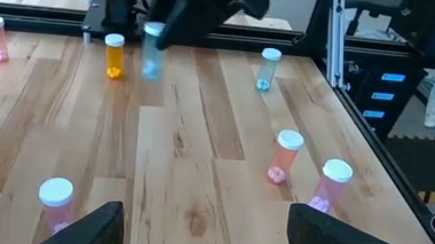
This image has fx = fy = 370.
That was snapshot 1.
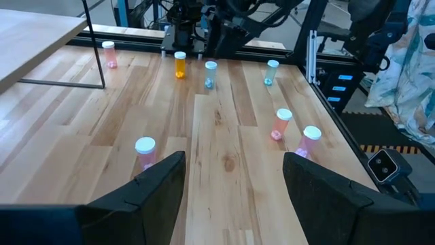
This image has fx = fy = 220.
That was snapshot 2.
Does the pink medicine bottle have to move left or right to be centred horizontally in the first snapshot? right
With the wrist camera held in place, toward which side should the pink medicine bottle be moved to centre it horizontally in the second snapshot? left
